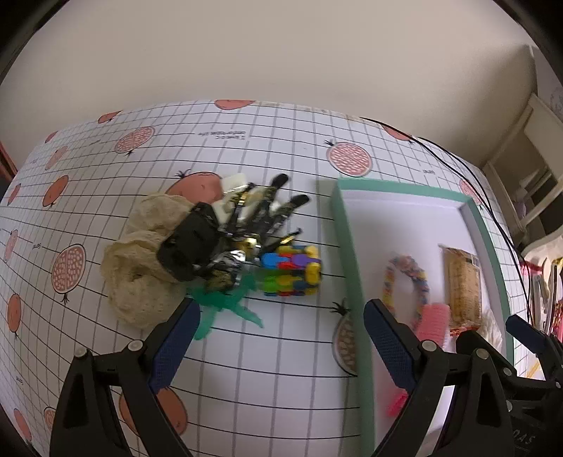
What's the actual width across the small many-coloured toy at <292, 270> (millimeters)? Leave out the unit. 41
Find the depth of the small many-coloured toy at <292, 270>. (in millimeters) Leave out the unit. 151
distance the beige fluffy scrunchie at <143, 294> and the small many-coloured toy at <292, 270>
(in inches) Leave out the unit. 4.5
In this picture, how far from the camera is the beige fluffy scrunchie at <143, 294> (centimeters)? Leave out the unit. 13.6
